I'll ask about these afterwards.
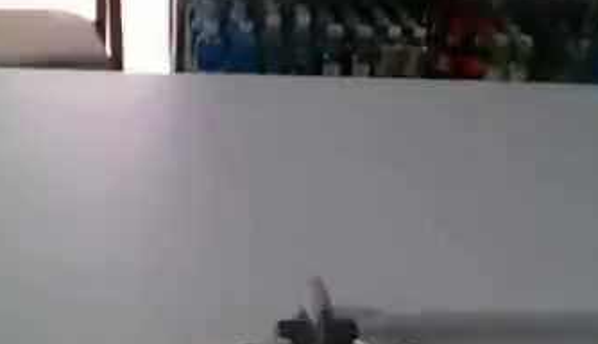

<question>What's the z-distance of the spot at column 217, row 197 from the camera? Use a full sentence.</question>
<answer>The spot at column 217, row 197 has a depth from the camera of 432 millimeters.</answer>
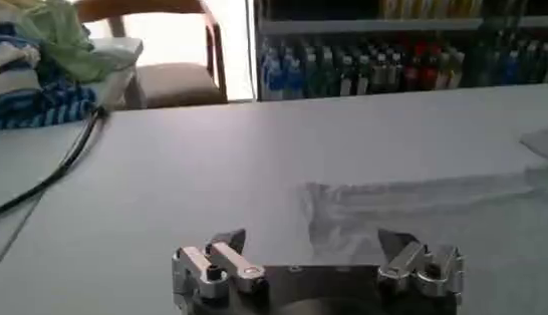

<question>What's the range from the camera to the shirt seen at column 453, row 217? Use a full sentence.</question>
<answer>The shirt seen at column 453, row 217 appears at a camera distance of 344 millimeters.</answer>
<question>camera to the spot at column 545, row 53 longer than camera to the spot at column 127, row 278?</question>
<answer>yes</answer>
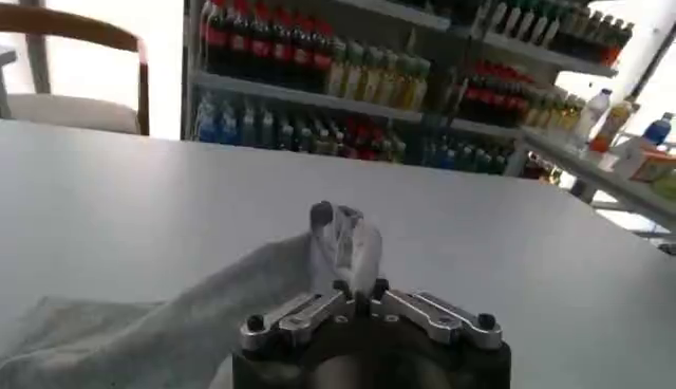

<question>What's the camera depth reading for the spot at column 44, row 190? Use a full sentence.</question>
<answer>The scene depth at the spot at column 44, row 190 is 361 millimeters.</answer>
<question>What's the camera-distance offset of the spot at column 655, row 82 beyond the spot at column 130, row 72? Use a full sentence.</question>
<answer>The additional distance from the camera to the spot at column 655, row 82, beyond the spot at column 130, row 72, is 528 millimeters.</answer>
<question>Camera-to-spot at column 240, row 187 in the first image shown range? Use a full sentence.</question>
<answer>Measured from the camera, the spot at column 240, row 187 in the first image shown is 449 millimeters away.</answer>
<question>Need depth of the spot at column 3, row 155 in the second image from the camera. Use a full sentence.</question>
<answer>The camera is separated from the spot at column 3, row 155 in the second image by 442 millimeters.</answer>
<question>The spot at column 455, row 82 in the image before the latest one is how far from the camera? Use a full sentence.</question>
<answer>The spot at column 455, row 82 in the image before the latest one sits 1399 millimeters from the camera.</answer>
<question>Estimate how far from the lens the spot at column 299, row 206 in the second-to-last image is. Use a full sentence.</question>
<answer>The picture puts the spot at column 299, row 206 in the second-to-last image at a depth of 363 millimeters.</answer>
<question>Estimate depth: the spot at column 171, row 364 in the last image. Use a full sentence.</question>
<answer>The z-distance from the camera to the spot at column 171, row 364 in the last image is 224 millimeters.</answer>
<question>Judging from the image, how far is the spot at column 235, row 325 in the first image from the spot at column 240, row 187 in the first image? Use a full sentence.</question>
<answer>distance from the spot at column 235, row 325 in the first image to the spot at column 240, row 187 in the first image is roughly 138 millimeters</answer>
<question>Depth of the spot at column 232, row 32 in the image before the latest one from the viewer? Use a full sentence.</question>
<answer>The range from the camera to the spot at column 232, row 32 in the image before the latest one is 1725 millimeters.</answer>
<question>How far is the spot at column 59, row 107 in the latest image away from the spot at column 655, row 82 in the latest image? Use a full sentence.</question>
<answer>As the crow flies, the spot at column 59, row 107 in the latest image to the spot at column 655, row 82 in the latest image is 3087 millimeters.</answer>
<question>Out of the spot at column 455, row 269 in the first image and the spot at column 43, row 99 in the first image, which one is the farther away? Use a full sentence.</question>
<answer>Depth comparison of the spot at column 455, row 269 in the first image and the spot at column 43, row 99 in the first image: the farther is the spot at column 43, row 99 in the first image.</answer>
